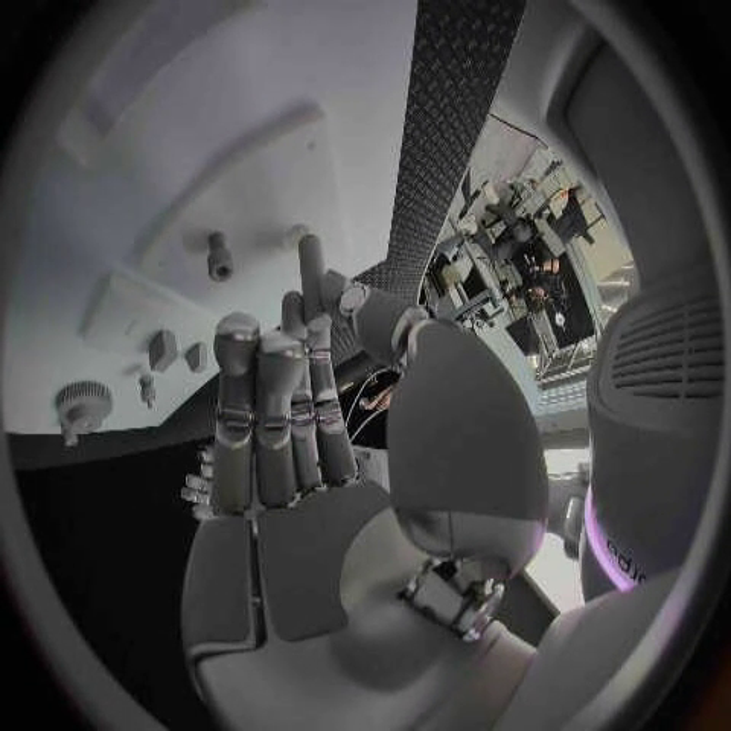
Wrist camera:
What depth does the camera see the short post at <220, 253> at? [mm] The depth is 81 millimetres.
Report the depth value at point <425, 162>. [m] Estimated at 0.127 metres.
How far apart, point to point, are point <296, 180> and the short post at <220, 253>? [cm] Roughly 5.0 centimetres.
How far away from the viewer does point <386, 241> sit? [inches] About 7.8 inches from the camera.
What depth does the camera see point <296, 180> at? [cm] 9.0 centimetres.
